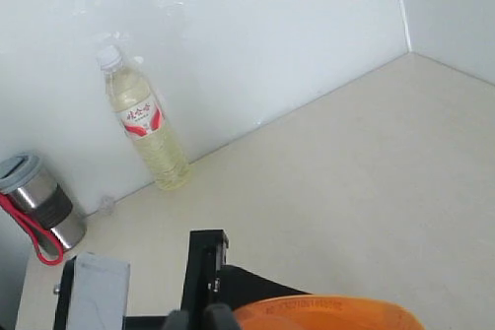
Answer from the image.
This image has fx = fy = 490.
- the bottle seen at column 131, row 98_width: 58 millimeters.
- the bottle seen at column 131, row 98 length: 235 millimeters.
